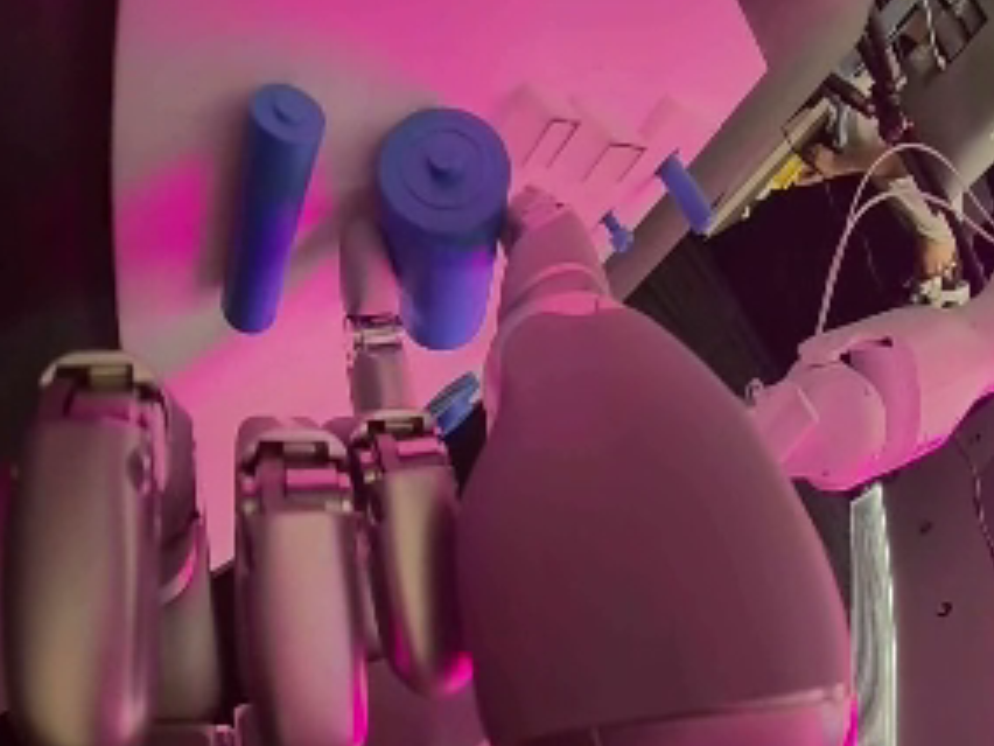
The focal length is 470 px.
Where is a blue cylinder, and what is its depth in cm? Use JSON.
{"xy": [285, 127], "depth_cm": 7.6}
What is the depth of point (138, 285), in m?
0.090
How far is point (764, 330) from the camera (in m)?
2.463
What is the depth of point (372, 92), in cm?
10.0
